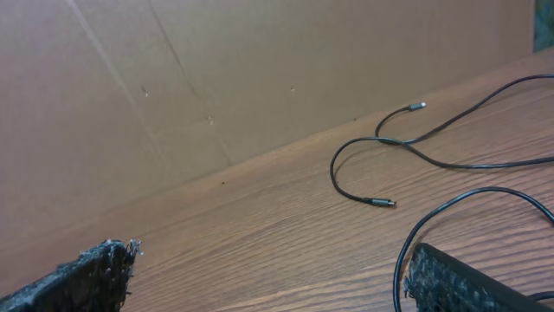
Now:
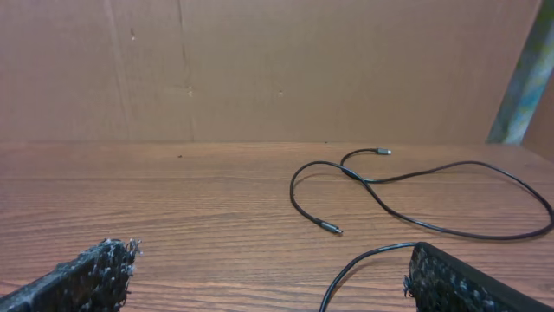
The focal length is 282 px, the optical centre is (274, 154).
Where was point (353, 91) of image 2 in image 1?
[363, 59]
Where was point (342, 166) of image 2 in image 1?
[377, 137]
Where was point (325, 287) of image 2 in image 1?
[393, 264]
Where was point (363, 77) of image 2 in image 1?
[368, 41]
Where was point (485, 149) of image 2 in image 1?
[535, 60]
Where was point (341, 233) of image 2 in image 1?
[395, 205]
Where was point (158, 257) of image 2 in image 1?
[228, 282]
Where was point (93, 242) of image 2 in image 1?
[171, 285]
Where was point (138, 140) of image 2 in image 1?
[184, 181]
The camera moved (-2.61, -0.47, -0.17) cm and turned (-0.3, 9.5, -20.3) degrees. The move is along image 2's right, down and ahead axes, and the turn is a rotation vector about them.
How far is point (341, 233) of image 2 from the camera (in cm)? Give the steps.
Same point in image 1: (395, 205)
Lens distortion: small
Without the rotation = (395, 205) rotated by (0.3, -9.5, 20.3) degrees = (321, 230)
Parallax in x = 321 - 341 = -20 px
Pixels from centre = 321 - 274 = 47 px
Depth = (focal length · move right - pixels from centre · move ahead) / parallax = (282 · (-2.61) - 47 · (-0.17)) / (-20) = (-736.02 - (-7.99)) / (-20) = -728.03 / (-20) = 36.4 cm
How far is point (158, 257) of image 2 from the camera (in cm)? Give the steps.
Same point in image 1: (228, 282)
Lens distortion: small
Without the rotation = (228, 282) rotated by (0.3, -9.5, 20.3) degrees = (135, 254)
Parallax in x = 135 - 158 = -23 px
Pixels from centre = 135 - 274 = -139 px
Depth = (focal length · move right - pixels from centre · move ahead) / parallax = (282 · (-2.61) - (-139) · (-0.17)) / (-23) = (-736.02 - 23.63) / (-23) = -759.65 / (-23) = 33.0 cm
